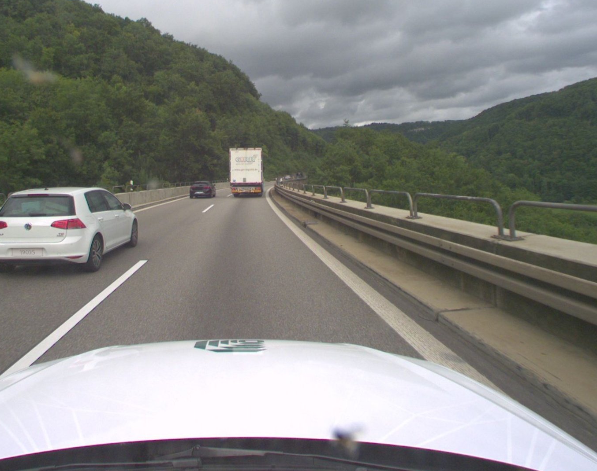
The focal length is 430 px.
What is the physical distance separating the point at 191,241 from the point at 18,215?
17.6 ft

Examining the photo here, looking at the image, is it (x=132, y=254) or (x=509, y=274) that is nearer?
(x=509, y=274)

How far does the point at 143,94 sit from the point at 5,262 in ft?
216

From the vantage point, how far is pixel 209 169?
71.5m

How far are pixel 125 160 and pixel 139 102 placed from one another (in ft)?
45.0

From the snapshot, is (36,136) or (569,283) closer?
(569,283)

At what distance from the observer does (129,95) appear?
62.4 m

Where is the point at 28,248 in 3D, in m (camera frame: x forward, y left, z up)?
(5.13, 3.52, -0.20)

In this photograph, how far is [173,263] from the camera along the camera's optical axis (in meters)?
7.71

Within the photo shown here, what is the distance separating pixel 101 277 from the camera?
21.1 ft

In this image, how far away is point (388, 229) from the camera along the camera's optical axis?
7359 millimetres

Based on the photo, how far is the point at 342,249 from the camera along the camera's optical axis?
880 centimetres

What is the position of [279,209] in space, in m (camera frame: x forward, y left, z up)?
(21.21, 1.03, 1.27)

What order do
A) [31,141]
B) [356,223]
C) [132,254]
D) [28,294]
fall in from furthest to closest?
[31,141]
[356,223]
[132,254]
[28,294]

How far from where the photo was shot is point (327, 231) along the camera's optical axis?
1176 centimetres

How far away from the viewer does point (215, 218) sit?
54.9 feet

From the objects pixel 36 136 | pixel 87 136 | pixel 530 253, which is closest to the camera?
pixel 530 253

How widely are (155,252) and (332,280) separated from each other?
13.5ft

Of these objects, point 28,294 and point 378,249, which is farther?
point 378,249

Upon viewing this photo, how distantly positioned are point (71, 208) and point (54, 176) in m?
46.8

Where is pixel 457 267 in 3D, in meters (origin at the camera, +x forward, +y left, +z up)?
(5.35, -1.74, -0.33)

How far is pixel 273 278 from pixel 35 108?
5951cm

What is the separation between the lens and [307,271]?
7.22 meters
